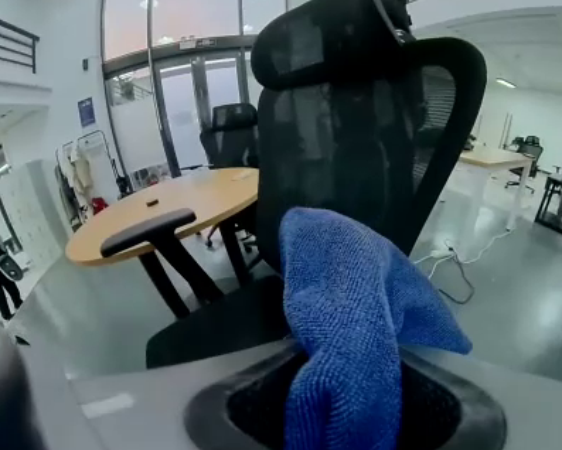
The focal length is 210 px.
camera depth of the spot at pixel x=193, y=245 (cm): 210
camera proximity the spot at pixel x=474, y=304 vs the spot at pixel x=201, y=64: spot at pixel x=474, y=304
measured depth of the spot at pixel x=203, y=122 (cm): 389
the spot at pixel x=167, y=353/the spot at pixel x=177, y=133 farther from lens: spot at pixel x=177, y=133
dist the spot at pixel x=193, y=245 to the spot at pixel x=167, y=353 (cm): 174
